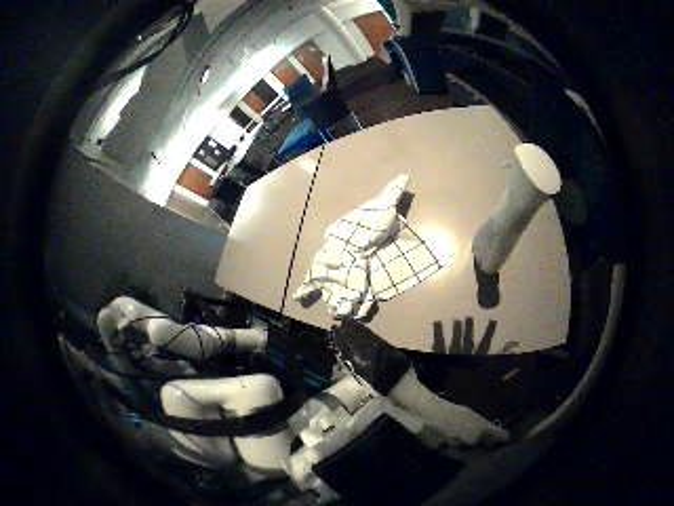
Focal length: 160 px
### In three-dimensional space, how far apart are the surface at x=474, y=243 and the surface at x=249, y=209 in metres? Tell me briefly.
About 1.21 m.

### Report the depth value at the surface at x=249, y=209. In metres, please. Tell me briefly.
It's about 1.03 m away.

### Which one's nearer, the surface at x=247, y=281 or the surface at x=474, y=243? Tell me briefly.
The surface at x=474, y=243, I think.

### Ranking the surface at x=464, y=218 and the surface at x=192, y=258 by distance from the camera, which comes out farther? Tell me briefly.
My answer is the surface at x=192, y=258.

